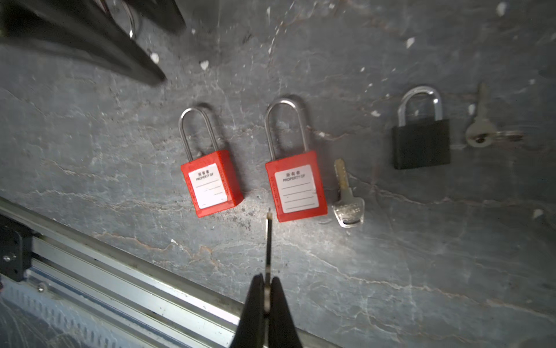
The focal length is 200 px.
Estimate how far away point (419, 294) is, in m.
0.155
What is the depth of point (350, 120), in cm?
14.9
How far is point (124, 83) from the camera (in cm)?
18.9
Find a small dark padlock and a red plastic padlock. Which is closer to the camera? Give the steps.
Small dark padlock: at (421, 139), depth ≈ 13.1 cm
Red plastic padlock: at (209, 173), depth ≈ 16.1 cm
Comparison: 13.1 < 16.1
Closer to the camera: small dark padlock
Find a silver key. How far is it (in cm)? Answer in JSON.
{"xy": [348, 208], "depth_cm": 15.7}
